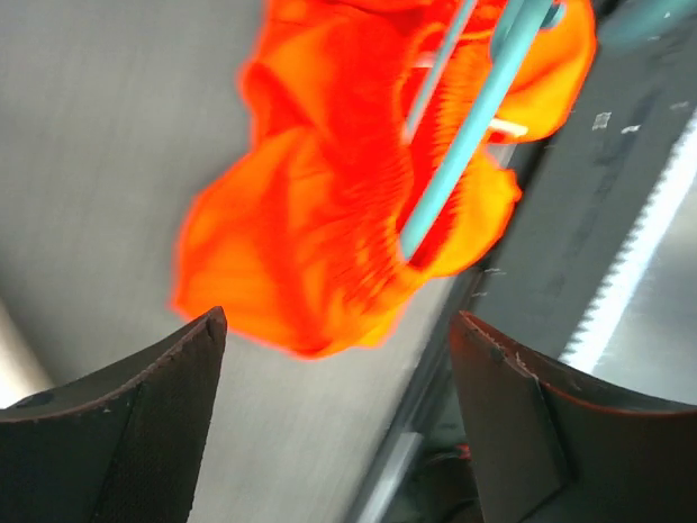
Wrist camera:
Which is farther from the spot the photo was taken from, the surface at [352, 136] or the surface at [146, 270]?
surface at [146, 270]

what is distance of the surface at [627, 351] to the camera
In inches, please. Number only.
15.2

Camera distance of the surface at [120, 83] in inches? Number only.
11.8

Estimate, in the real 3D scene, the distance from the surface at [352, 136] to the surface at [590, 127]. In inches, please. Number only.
8.0

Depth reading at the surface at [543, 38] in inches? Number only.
12.4

